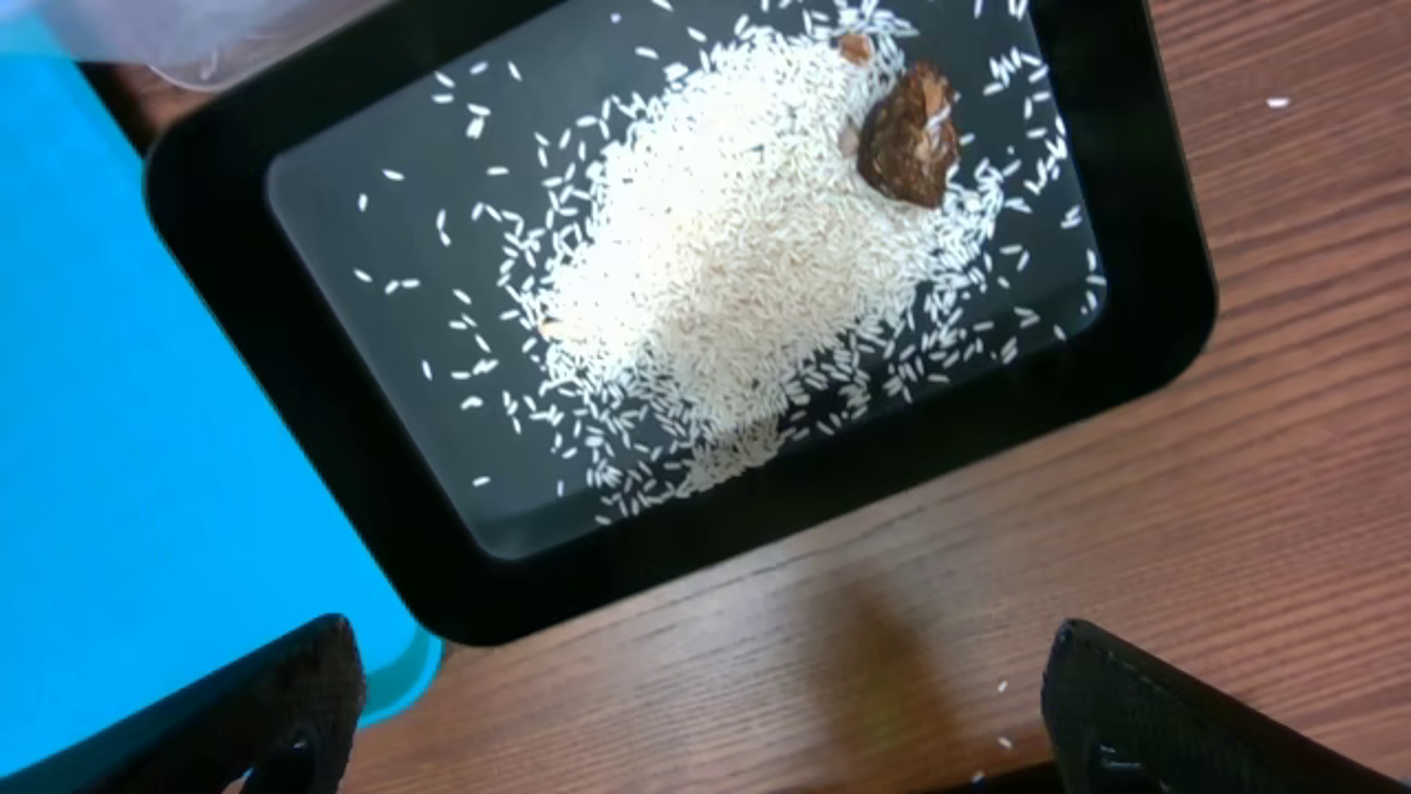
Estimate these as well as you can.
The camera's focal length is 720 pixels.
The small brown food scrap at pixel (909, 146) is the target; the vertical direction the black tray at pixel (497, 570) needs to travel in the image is up.
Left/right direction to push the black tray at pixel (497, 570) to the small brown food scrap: right.
